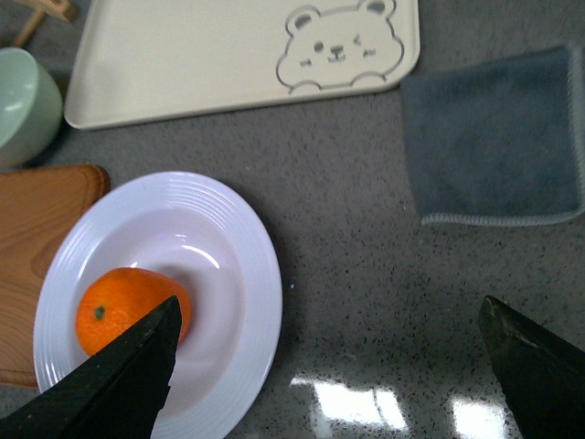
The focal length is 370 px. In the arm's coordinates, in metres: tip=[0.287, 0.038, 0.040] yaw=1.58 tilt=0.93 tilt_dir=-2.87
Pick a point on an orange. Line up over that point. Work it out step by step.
Orange: pixel (126, 293)
Spot straight below the gripper: (381, 339)
Gap right in the picture ~ -0.155 m
Gap up in the picture ~ 0.025 m
Picture right, in the arm's axes = (cos(yaw), sin(yaw)) = (cos(1.58), sin(1.58)) = (-0.009, 1.000)
Picture up, in the arm's axes = (-sin(yaw), cos(yaw)) = (-1.000, -0.009)
Move = gap right * picture right + gap up * picture up = -0.155 * (-0.009, 1.000) + 0.025 * (-1.000, -0.009) = (-0.024, -0.155) m
Goal = tip + move = (0.287, 0.038) + (-0.024, -0.155) = (0.263, -0.117) m
Distance to move = sqrt((-0.024)**2 + (-0.155)**2) = 0.157 m
Already lined up (within 0.02 m)? 0.157 >= 0.02, so no
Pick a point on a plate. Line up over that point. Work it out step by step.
Plate: pixel (179, 224)
Spot straight below the gripper: (381, 339)
Gap right in the picture ~ -0.156 m
Gap up in the picture ~ 0.090 m
Picture right, in the arm's axes = (cos(yaw), sin(yaw)) = (cos(1.58), sin(1.58)) = (-0.009, 1.000)
Picture up, in the arm's axes = (-sin(yaw), cos(yaw)) = (-1.000, -0.009)
Move = gap right * picture right + gap up * picture up = -0.156 * (-0.009, 1.000) + 0.090 * (-1.000, -0.009) = (-0.089, -0.157) m
Goal = tip + move = (0.287, 0.038) + (-0.089, -0.157) = (0.198, -0.119) m
Distance to move = sqrt((-0.089)**2 + (-0.157)**2) = 0.180 m
Already lined up (within 0.02 m)? 0.180 >= 0.02, so no
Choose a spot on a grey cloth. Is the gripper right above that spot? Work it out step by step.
Grey cloth: pixel (494, 128)
Spot straight below the gripper: (381, 339)
Gap right in the picture ~ 0.090 m
Gap up in the picture ~ 0.142 m
Picture right, in the arm's axes = (cos(yaw), sin(yaw)) = (cos(1.58), sin(1.58)) = (-0.009, 1.000)
Picture up, in the arm's axes = (-sin(yaw), cos(yaw)) = (-1.000, -0.009)
Move = gap right * picture right + gap up * picture up = 0.090 * (-0.009, 1.000) + 0.142 * (-1.000, -0.009) = (-0.143, 0.089) m
Goal = tip + move = (0.287, 0.038) + (-0.143, 0.089) = (0.144, 0.127) m
Distance to move = sqrt((-0.143)**2 + 0.089**2) = 0.168 m
Lined up (within 0.02 m)? 0.168 >= 0.02, so no
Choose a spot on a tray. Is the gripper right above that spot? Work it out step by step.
Tray: pixel (155, 59)
Spot straight below the gripper: (381, 339)
Gap right in the picture ~ -0.218 m
Gap up in the picture ~ 0.290 m
Picture right, in the arm's axes = (cos(yaw), sin(yaw)) = (cos(1.58), sin(1.58)) = (-0.009, 1.000)
Picture up, in the arm's axes = (-sin(yaw), cos(yaw)) = (-1.000, -0.009)
Move = gap right * picture right + gap up * picture up = -0.218 * (-0.009, 1.000) + 0.290 * (-1.000, -0.009) = (-0.288, -0.221) m
Goal = tip + move = (0.287, 0.038) + (-0.288, -0.221) = (-0.001, -0.183) m
Distance to move = sqrt((-0.288)**2 + (-0.221)**2) = 0.363 m
Lined up (within 0.02 m)? 0.363 >= 0.02, so no
